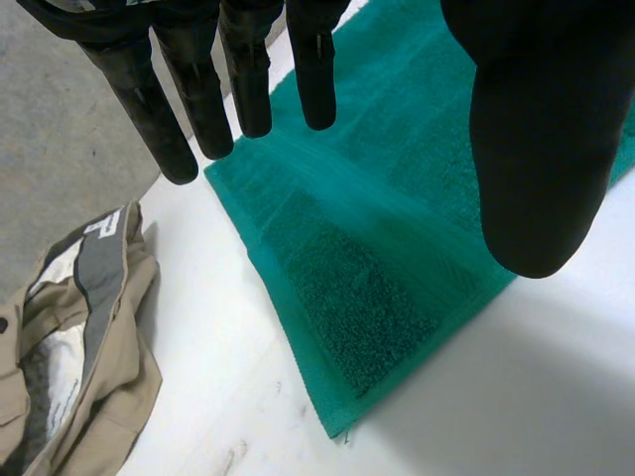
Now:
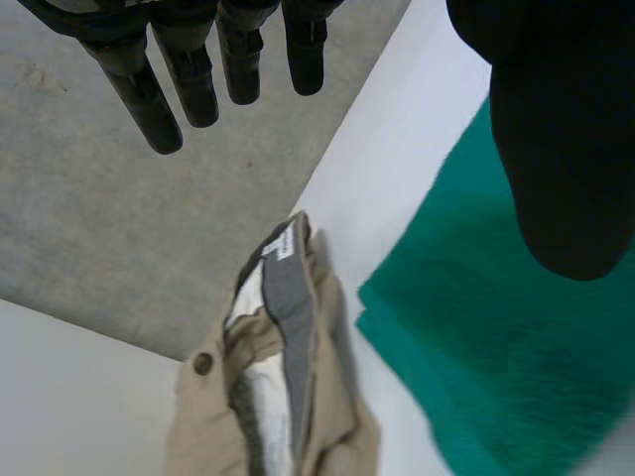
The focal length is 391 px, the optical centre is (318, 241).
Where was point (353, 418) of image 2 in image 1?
[139, 368]
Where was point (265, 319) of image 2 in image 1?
[73, 290]
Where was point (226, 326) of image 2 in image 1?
[29, 293]
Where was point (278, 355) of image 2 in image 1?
[81, 324]
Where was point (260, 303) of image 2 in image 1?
[70, 274]
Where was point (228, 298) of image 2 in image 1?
[37, 268]
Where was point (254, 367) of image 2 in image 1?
[55, 335]
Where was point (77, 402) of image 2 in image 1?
out of view
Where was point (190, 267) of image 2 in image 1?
[6, 249]
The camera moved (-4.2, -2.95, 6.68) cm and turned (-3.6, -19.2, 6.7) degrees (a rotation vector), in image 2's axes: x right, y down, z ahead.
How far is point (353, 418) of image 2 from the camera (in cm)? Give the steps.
Same point in image 1: (139, 368)
Lens distortion: small
With the camera's turn undone = (139, 368) rotated by (3.6, 19.2, -6.7) degrees = (295, 343)
Disparity in y = 343 - 418 = -75 px
Pixels from centre = 343 - 241 = 102 px
Depth = (focal length * move down - pixels from centre * move ahead) / disparity = (391 * (-2.95) - 102 * 6.68) / (-75) = (-1153.45 - 681.36) / (-75) = -1834.81 / (-75) = 24.5 cm
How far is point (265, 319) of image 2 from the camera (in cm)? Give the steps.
Same point in image 1: (73, 290)
Lens distortion: small
With the camera's turn undone = (73, 290) rotated by (3.6, 19.2, -6.7) degrees = (234, 278)
Disparity in y = 278 - 319 = -41 px
Pixels from centre = 278 - 241 = 37 px
Depth = (focal length * move down - pixels from centre * move ahead) / disparity = (391 * (-2.95) - 37 * 6.68) / (-41) = (-1153.45 - 247.16) / (-41) = -1400.61 / (-41) = 34.2 cm
